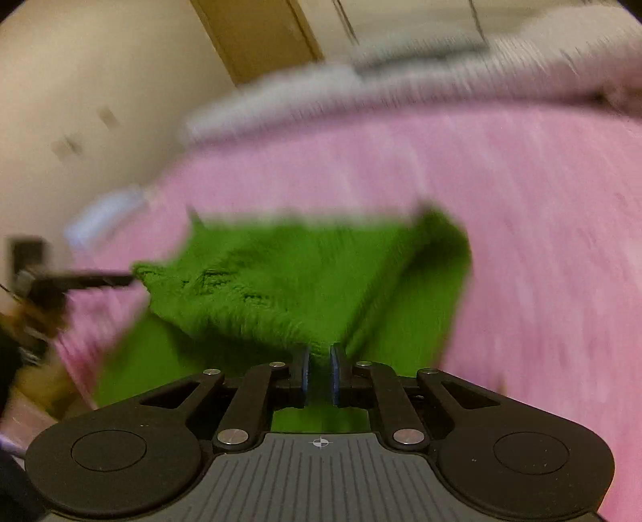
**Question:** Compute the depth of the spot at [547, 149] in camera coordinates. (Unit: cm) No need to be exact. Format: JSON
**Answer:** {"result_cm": 36}

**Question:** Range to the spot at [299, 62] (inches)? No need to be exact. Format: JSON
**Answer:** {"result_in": 76}

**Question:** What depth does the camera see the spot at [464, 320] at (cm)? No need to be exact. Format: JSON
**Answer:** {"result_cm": 23}

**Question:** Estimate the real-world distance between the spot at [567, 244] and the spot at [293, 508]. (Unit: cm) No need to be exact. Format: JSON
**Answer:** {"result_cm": 34}

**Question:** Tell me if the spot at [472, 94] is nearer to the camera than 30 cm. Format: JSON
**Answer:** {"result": false}

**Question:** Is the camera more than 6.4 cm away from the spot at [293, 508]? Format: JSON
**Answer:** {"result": false}

